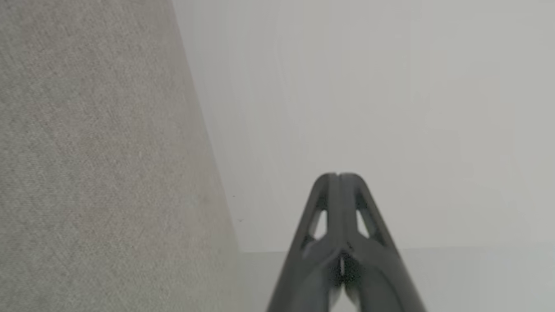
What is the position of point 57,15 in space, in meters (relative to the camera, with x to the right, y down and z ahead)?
(-0.115, -0.075, 0.224)

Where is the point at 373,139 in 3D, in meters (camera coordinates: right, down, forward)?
(0.168, -0.030, 0.689)

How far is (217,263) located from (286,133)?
28.8cm

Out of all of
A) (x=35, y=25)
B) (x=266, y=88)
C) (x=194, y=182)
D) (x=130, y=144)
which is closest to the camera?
(x=35, y=25)

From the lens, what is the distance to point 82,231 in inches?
9.63

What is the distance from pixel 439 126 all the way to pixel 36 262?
1.929 feet

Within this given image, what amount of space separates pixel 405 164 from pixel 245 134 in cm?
29.3

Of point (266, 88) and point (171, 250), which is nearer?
point (171, 250)

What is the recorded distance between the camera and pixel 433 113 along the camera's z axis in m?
0.63

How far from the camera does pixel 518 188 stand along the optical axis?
707 millimetres

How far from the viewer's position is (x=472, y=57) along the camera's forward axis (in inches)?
21.82

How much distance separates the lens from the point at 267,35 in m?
0.59

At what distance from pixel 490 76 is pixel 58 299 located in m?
0.59

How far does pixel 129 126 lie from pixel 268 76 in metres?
0.37

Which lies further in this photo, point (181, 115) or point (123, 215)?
point (181, 115)

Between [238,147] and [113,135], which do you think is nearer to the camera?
[113,135]

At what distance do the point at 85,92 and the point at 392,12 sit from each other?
42.8 centimetres

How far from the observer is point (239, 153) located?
75.5cm

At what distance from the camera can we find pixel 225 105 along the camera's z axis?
0.69 metres

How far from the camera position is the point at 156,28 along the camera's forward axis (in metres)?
0.34

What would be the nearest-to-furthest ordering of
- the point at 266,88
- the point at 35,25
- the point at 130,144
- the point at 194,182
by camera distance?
the point at 35,25, the point at 130,144, the point at 194,182, the point at 266,88

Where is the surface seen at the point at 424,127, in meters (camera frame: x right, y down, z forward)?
(0.247, -0.048, 0.654)

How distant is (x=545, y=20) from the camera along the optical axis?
494 millimetres
